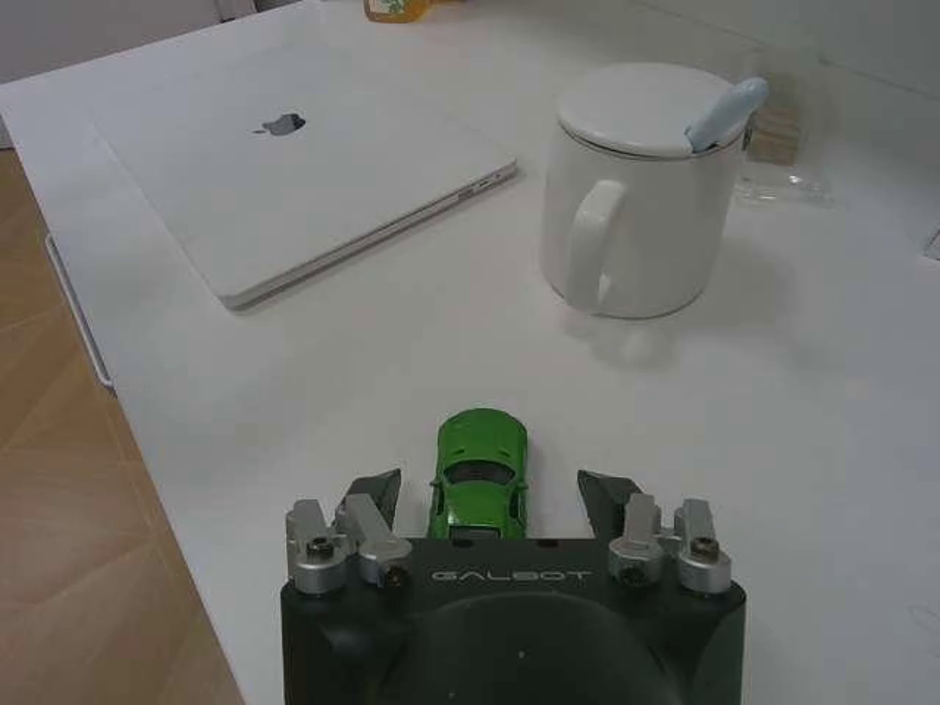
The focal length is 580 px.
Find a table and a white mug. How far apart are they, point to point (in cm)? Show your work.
Table: pixel (764, 442), depth ~ 24.8 cm
White mug: pixel (635, 193), depth ~ 24.4 cm
Gap in the image plane ~ 12.2 cm
Depth gap = 24.8 - 24.4 = 0.4 cm
Total distance = sqrt(gap in the image plane**2 + depth gap**2) = sqrt(12.2**2 + 0.4**2) = 12.2 cm
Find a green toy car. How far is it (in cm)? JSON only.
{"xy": [481, 470], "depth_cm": 22.6}
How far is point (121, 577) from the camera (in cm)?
102.9
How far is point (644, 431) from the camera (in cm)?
25.5
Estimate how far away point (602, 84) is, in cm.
26.4
